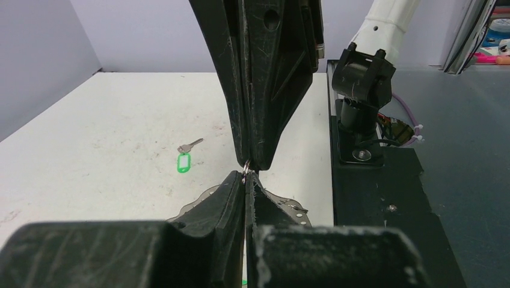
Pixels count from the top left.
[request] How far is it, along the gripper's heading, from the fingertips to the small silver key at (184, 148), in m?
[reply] About 0.230 m, forward only.
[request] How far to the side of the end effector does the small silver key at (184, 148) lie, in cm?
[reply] Probably 12.9 cm to the left.
